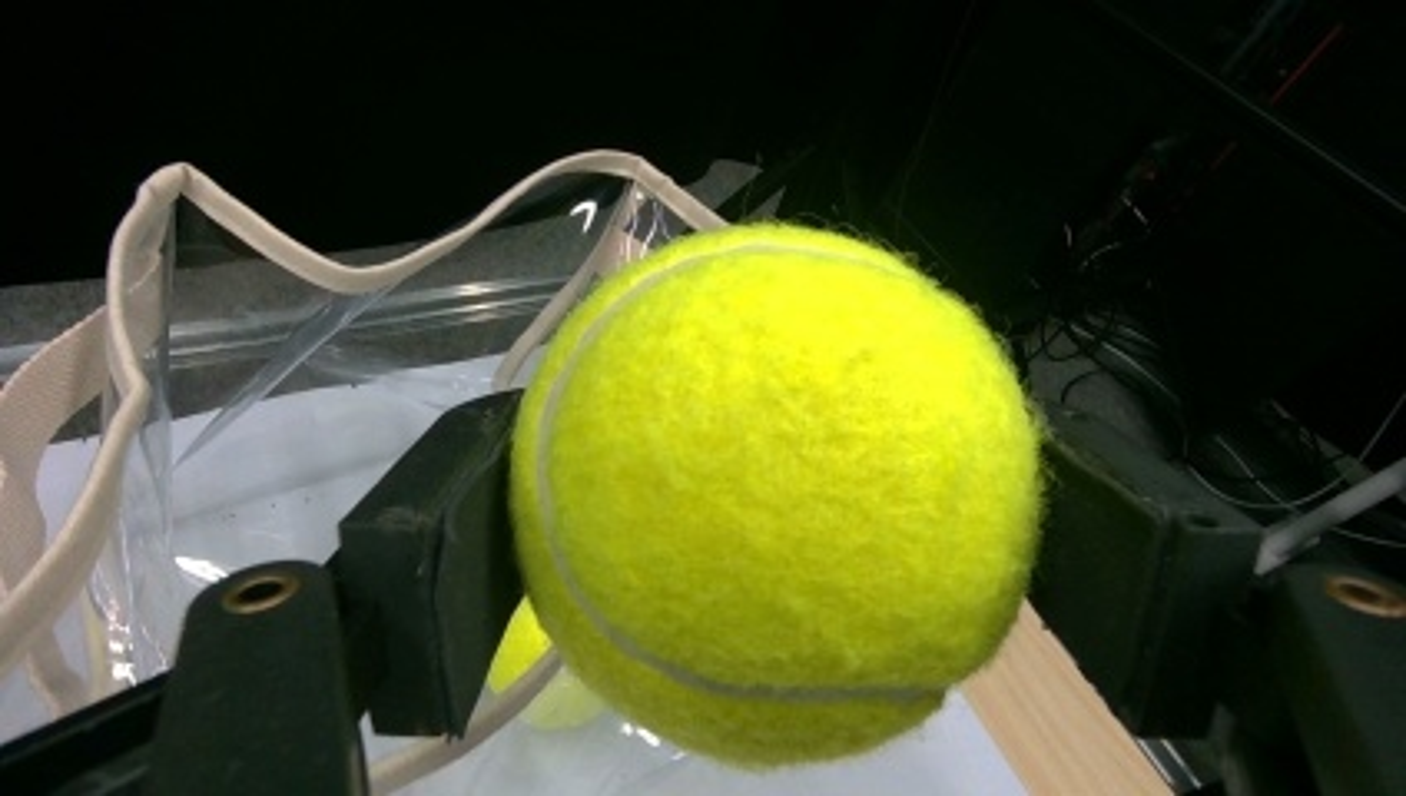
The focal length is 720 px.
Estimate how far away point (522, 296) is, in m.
1.31
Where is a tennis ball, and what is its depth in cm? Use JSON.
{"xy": [777, 432], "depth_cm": 7.0}
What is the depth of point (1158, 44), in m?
0.88
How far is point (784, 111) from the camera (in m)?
1.50
